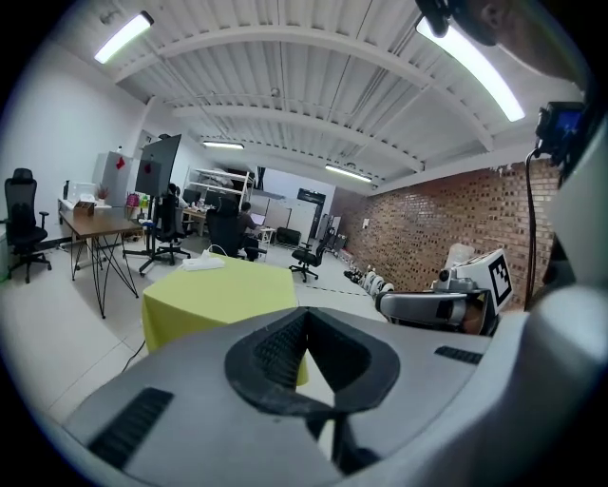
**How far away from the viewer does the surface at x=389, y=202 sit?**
About 3.25 m from the camera.

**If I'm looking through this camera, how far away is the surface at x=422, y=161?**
Its depth is about 2.19 m.

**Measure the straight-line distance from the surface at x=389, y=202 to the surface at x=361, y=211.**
My estimate is 1.46 m.

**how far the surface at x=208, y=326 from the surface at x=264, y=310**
They're about 0.21 m apart.

